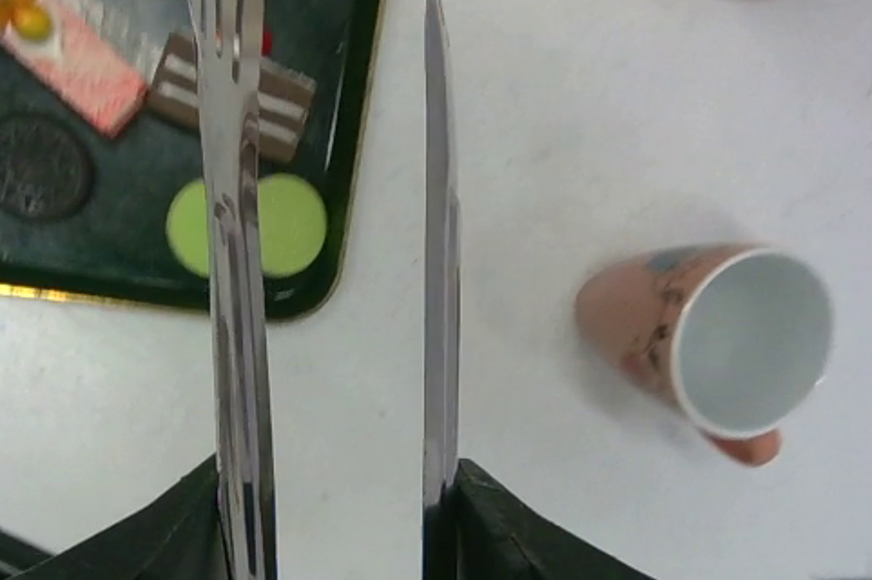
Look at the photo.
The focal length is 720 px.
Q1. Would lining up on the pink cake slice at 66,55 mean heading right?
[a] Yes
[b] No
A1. b

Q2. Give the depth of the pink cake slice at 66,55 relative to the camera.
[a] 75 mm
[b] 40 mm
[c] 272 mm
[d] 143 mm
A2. c

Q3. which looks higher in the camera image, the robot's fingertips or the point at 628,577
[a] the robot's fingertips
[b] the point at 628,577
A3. a

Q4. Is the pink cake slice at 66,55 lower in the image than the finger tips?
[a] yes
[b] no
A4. b

